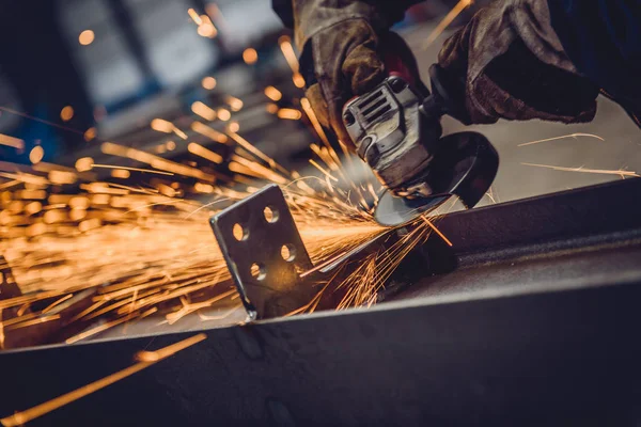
<question>What distance is the grinder cutting disc from the camera at?
A) 52.1 cm B) 30.1 cm</question>
<answer>A) 52.1 cm</answer>
<question>I need the length of the grinder cutting disc.
A) 7.3 cm B) 4.2 cm C) 12.8 cm</question>
<answer>C) 12.8 cm</answer>
